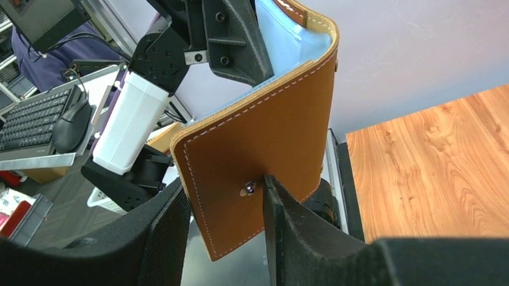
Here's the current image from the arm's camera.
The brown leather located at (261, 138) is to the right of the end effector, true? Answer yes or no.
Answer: yes
